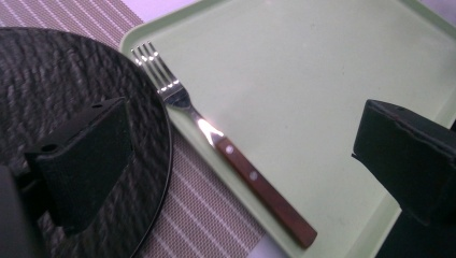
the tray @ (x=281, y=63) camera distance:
24 cm
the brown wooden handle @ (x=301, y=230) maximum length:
10 cm
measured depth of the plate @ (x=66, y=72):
18 cm
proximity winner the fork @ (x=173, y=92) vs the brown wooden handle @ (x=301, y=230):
the brown wooden handle
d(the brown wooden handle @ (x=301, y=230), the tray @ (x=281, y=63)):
16 cm
